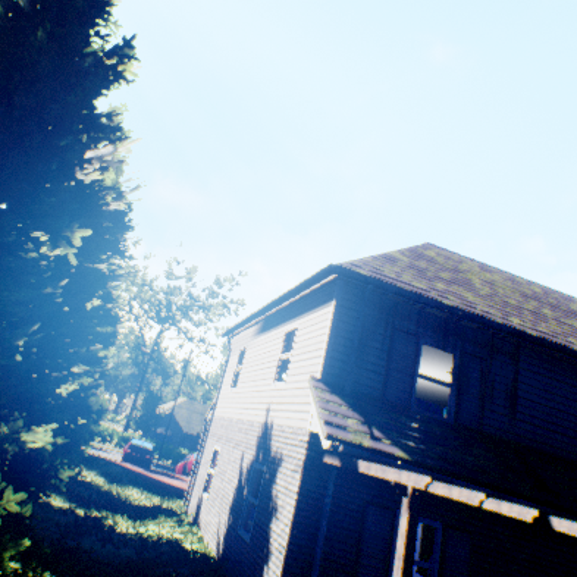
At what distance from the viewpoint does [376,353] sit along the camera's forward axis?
35.0 ft

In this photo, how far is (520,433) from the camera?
11.4m

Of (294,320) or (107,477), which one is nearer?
(294,320)

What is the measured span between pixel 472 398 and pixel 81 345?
11.1 m

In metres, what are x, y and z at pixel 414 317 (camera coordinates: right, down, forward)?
(2.79, 0.62, 11.21)

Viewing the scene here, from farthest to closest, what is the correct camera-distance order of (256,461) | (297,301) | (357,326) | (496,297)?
1. (496,297)
2. (297,301)
3. (256,461)
4. (357,326)

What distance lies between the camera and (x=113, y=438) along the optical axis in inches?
1987

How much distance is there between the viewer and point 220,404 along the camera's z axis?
18030 millimetres

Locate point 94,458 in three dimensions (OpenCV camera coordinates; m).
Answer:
(-9.40, 8.20, 22.49)

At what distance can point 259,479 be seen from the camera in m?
12.7

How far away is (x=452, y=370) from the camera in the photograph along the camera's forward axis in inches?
443

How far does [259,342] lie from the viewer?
51.3 ft

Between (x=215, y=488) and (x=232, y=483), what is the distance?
1.92 m

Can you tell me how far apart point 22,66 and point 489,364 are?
1096 centimetres

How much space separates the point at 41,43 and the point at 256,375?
38.4 ft

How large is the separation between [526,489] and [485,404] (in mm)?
1910

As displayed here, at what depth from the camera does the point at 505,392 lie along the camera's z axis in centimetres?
1157

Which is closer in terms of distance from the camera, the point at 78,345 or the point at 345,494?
the point at 345,494

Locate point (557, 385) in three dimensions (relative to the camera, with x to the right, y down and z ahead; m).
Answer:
(6.13, 2.18, 12.09)

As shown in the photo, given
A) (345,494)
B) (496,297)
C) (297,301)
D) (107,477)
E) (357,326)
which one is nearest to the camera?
(345,494)

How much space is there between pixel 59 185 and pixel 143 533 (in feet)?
38.8

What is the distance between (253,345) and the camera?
1624 centimetres

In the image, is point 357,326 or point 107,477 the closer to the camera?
point 357,326
